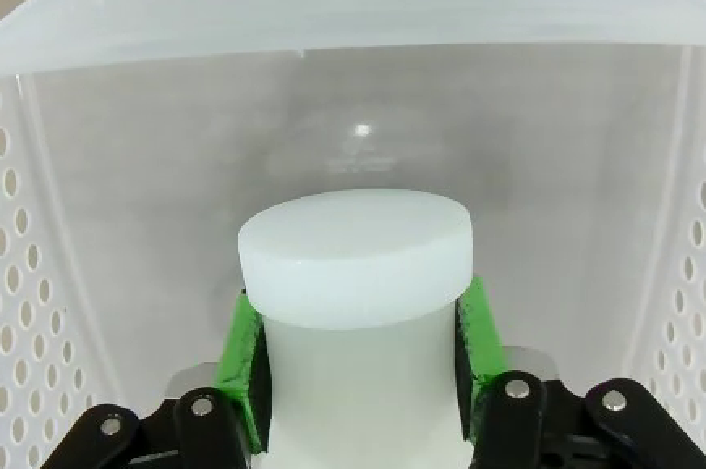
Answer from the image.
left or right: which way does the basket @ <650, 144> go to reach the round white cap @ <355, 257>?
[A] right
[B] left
B
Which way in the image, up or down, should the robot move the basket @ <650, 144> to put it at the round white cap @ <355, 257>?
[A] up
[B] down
B
